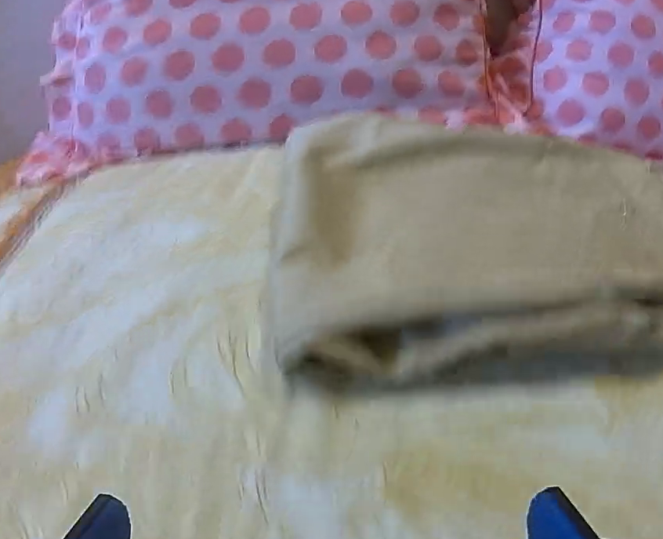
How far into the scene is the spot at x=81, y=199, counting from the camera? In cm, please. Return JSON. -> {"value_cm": 35.5}
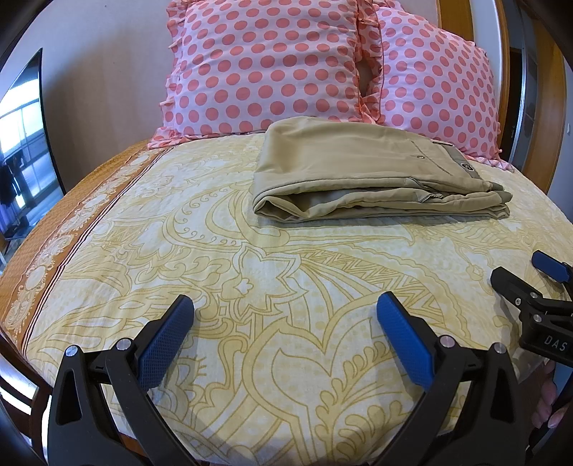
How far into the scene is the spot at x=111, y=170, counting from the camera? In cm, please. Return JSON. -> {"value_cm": 32.7}
